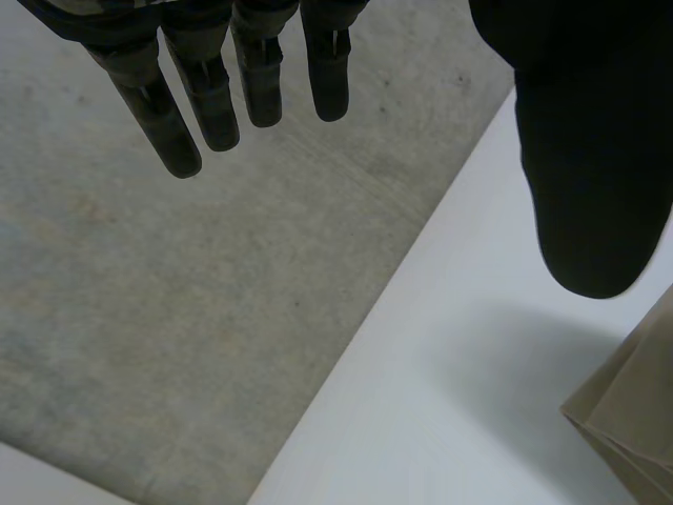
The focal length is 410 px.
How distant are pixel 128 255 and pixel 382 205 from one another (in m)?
0.367

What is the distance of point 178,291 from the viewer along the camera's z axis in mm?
579

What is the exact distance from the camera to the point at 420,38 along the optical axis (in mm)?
616

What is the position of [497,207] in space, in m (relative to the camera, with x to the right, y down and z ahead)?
(0.178, -0.053, 0.456)

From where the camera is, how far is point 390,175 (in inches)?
24.57

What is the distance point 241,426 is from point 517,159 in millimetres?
525

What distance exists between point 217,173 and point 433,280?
12.97 inches

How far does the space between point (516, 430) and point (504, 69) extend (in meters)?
0.579

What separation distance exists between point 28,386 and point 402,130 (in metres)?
0.634

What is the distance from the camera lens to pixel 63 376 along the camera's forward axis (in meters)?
0.559

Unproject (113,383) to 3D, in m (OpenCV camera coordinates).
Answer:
(-0.313, 0.178, 0.571)

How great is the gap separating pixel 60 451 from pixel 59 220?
319 mm

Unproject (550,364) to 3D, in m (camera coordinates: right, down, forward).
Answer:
(0.138, 0.070, 0.265)

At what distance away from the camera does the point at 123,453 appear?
58.1 cm

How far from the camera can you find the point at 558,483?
214 millimetres

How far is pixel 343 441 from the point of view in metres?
0.456

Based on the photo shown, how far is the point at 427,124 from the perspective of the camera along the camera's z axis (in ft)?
2.063

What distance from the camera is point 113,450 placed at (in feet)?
1.895
